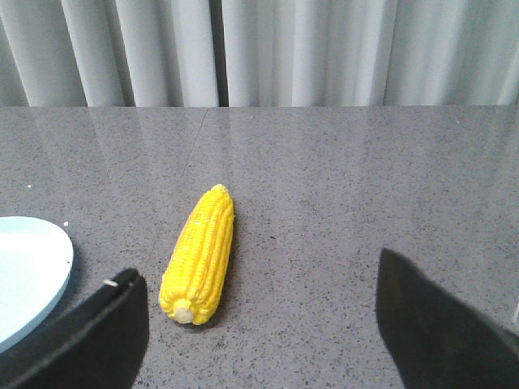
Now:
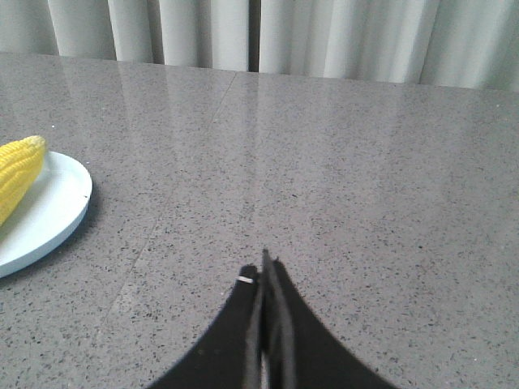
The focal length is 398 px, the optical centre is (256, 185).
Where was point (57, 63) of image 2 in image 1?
[28, 115]
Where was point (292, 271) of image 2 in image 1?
[275, 320]
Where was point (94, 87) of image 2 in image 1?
[67, 138]
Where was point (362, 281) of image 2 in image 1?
[342, 322]
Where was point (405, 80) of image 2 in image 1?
[369, 103]
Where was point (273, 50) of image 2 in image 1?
[241, 85]
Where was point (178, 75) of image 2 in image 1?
[150, 117]
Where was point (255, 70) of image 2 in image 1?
[226, 105]
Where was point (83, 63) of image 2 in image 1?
[54, 113]
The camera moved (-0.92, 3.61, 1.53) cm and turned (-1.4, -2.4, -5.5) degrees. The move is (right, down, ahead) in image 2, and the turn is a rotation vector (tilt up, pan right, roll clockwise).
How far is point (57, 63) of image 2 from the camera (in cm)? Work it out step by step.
Same point in image 1: (28, 115)
Lens distortion: small
Without the rotation = (28, 115) rotated by (1.4, 2.4, 5.5) degrees = (57, 86)
Shift in y = 86 - 63 = 23 px
Pixels from centre = 86 - 185 = -99 px
Depth = (focal length · move down - pixels from centre · move ahead) / shift = (398 · 3.61 - (-99) · 1.53) / 23 = (1436.78 - (-151.47)) / 23 = 1588.25 / 23 = 69.1 cm
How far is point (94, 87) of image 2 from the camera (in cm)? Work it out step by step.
Same point in image 1: (67, 138)
Lens distortion: small
Without the rotation = (67, 138) rotated by (1.4, 2.4, 5.5) degrees = (92, 112)
Shift in y = 112 - 87 = 25 px
Pixels from centre = 112 - 185 = -73 px
Depth = (focal length · move down - pixels from centre · move ahead) / shift = (398 · 3.61 - (-73) · 1.53) / 25 = (1436.78 - (-111.69)) / 25 = 1548.47 / 25 = 61.9 cm
